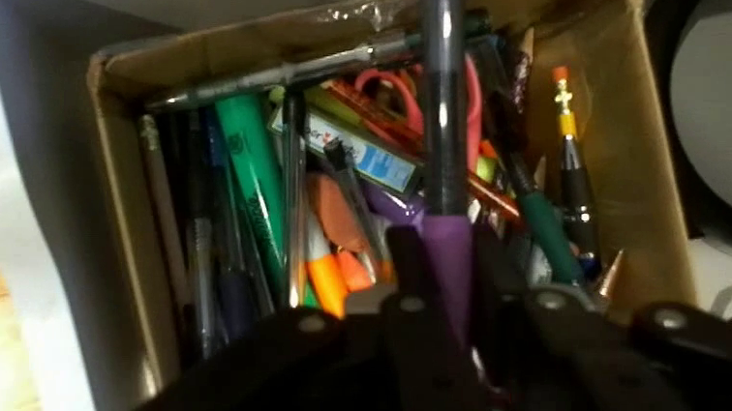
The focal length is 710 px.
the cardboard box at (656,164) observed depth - 279 mm.
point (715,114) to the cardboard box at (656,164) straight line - 150 mm.
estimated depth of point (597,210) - 315 mm.
